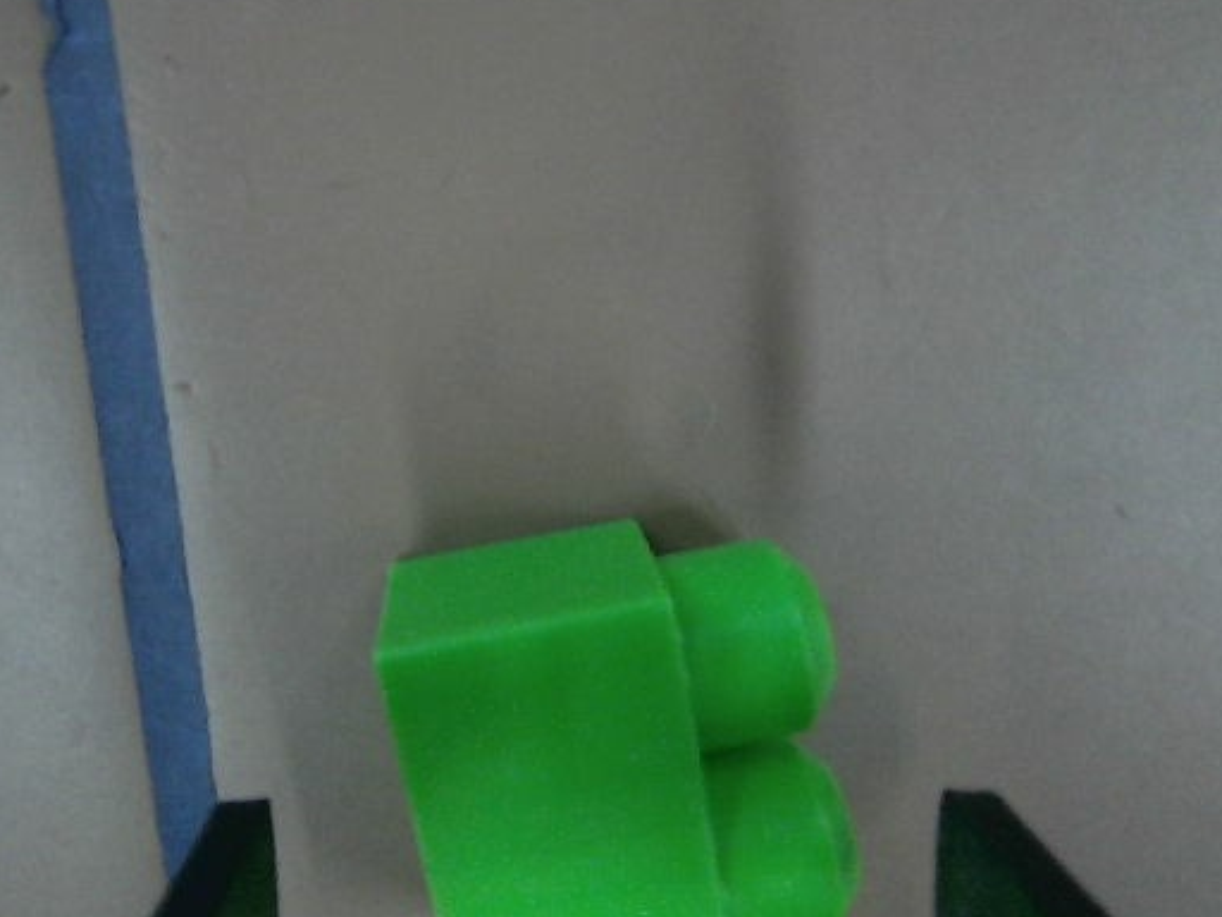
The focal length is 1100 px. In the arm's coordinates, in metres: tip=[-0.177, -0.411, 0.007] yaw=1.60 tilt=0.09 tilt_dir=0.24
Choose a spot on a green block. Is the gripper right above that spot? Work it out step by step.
Green block: pixel (595, 696)
Spot straight below the gripper: (602, 830)
Error right in the picture ≈ -0.002 m
Error up in the picture ≈ 0.029 m
Picture right, in the arm's axes = (cos(yaw), sin(yaw)) = (cos(1.60), sin(1.60)) = (-0.029, 1.000)
Picture up, in the arm's axes = (-sin(yaw), cos(yaw)) = (-1.000, -0.029)
Move = error right * picture right + error up * picture up = -0.002 * (-0.029, 1.000) + 0.029 * (-1.000, -0.029) = (-0.029, -0.003) m
New position = tip + move = (-0.177, -0.411) + (-0.029, -0.003) = (-0.206, -0.414) m
Distance to move = sqrt((-0.029)^2 + (-0.003)^2) = 0.029 m
Lined up (within 0.02 m)? 0.029 >= 0.02, so no
